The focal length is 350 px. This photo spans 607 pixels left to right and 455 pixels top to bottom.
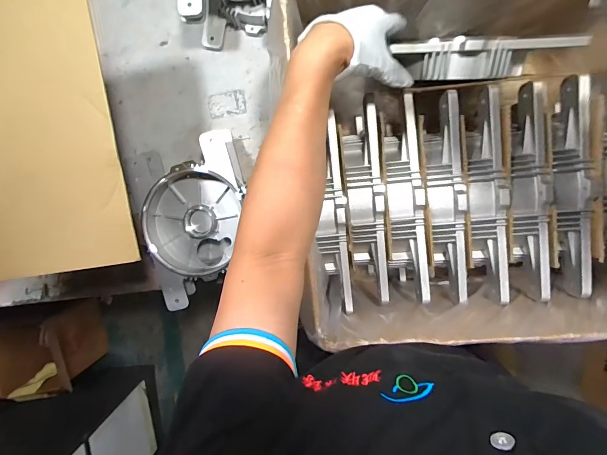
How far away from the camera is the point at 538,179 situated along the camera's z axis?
1.432 ft

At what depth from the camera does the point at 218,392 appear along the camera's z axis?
232 millimetres

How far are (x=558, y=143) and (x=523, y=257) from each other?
149 mm

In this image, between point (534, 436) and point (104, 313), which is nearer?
point (534, 436)

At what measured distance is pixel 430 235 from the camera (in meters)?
0.442

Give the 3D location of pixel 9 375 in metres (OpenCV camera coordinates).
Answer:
(-1.117, 0.560, 1.237)

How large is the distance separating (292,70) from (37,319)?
1430 millimetres

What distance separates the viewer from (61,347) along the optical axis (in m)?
1.102

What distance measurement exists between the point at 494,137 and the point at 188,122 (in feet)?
1.672

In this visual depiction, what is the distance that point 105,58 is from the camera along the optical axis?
0.636m

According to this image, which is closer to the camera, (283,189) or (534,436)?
(534,436)

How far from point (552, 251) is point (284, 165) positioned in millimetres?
360

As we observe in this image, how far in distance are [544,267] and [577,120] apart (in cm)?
18.1

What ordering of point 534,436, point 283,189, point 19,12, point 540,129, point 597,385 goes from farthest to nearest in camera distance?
point 597,385 > point 19,12 > point 540,129 > point 283,189 > point 534,436

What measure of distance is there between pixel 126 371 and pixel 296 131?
3.954 ft

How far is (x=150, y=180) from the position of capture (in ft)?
1.937

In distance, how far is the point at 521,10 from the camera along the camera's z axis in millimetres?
523

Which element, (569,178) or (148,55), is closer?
(569,178)

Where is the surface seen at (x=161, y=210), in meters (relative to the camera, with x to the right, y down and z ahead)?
(-0.260, -0.031, 0.611)

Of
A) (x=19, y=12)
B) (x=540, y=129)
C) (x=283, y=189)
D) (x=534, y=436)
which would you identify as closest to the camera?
(x=534, y=436)

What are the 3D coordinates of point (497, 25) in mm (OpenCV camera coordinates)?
(302, -317, 564)

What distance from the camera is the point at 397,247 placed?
0.486 metres

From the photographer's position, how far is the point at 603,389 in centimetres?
123.2
